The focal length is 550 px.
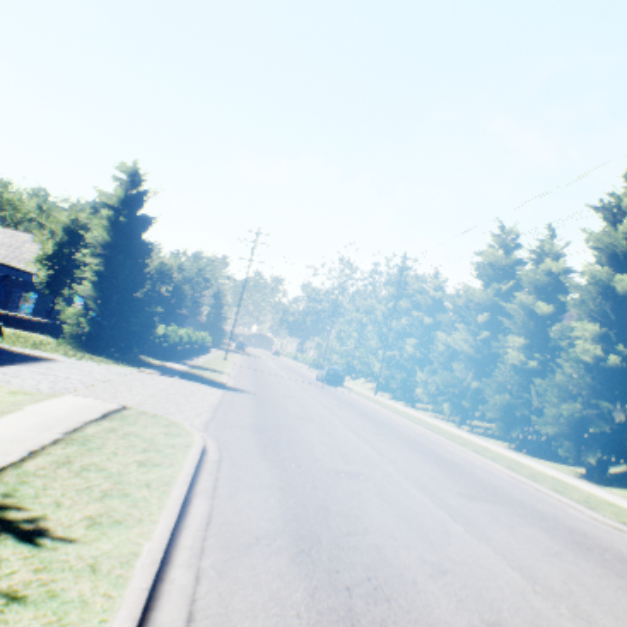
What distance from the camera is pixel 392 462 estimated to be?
14008mm

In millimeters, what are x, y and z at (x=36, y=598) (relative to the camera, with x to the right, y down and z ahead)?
(-1932, 2011, 4290)

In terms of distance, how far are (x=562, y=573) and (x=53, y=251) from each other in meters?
33.1

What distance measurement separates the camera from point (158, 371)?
24498mm

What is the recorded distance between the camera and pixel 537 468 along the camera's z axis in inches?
720

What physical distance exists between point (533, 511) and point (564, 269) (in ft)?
53.7

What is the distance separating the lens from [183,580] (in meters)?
5.30

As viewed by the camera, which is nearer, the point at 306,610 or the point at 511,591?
the point at 306,610

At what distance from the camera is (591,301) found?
2040cm

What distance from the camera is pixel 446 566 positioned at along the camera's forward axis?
22.8 feet

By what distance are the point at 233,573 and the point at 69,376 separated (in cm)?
1354

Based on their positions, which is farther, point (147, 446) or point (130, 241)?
point (130, 241)

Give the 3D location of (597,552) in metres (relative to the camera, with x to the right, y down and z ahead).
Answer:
(4.80, 4.00, 9.03)

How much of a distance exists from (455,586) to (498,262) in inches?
1070

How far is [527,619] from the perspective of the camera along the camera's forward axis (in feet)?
18.9

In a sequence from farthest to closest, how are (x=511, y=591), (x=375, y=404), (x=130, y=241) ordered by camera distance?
(x=375, y=404), (x=130, y=241), (x=511, y=591)

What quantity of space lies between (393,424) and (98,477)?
18.3 m

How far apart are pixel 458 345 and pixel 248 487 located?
2391 cm

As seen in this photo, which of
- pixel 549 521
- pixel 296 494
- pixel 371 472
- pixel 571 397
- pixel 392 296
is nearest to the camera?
pixel 296 494

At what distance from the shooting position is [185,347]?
39347mm

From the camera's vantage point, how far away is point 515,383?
82.8 feet

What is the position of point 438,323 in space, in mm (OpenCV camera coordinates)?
(9674, 712, 41004)

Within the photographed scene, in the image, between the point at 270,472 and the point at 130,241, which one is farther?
the point at 130,241
